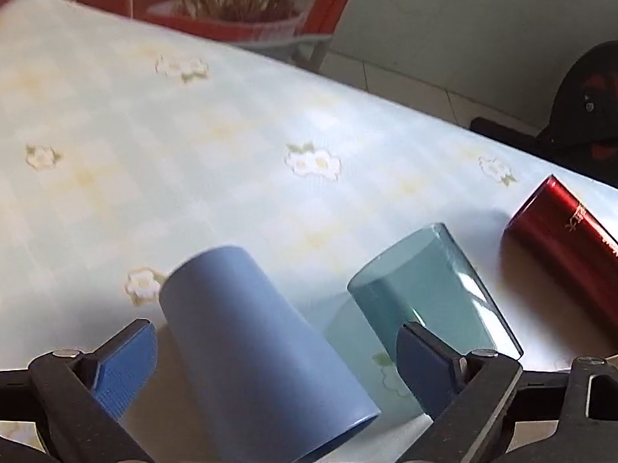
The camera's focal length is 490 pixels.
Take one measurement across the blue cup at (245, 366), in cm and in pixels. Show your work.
Actual span ≈ 5.8 cm
Edges: (197, 402), (307, 321)
Span in pixels = √((307 - 197)² + (402 - 321)²) = 137 px
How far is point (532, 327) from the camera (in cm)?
32.3
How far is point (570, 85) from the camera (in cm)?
121.4
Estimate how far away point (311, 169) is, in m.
0.350
